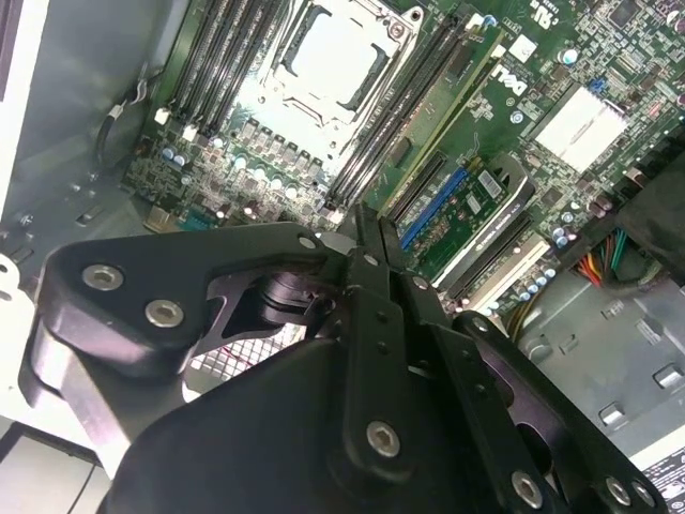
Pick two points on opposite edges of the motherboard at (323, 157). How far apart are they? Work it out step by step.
Physical span ≈ 36.1 cm
Opposite edges: (134, 157), (643, 157)
Apparent span = 643 - 134 = 509 px
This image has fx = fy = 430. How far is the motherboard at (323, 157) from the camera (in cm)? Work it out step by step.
Depth = focal length * physical span / apparent span = 430 * 36.1 / 509 = 30.5 cm
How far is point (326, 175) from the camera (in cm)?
30.8
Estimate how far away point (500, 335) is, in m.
0.123
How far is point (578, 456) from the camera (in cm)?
8.9
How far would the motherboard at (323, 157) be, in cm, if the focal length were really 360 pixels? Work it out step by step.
Depth = focal length * physical span / apparent span = 360 * 36.1 / 509 = 25.5 cm
